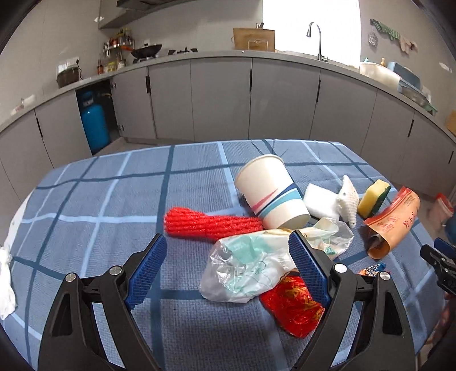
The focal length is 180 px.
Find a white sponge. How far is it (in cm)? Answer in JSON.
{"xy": [319, 203], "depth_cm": 20.7}
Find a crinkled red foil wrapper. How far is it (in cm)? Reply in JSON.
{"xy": [291, 308], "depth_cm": 11.3}
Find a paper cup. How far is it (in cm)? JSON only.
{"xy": [271, 191], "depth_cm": 18.8}
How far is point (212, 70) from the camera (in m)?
0.97
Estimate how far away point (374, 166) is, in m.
0.98
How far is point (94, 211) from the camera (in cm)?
22.1
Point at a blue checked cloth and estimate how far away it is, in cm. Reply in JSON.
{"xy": [114, 200], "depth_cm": 24.5}
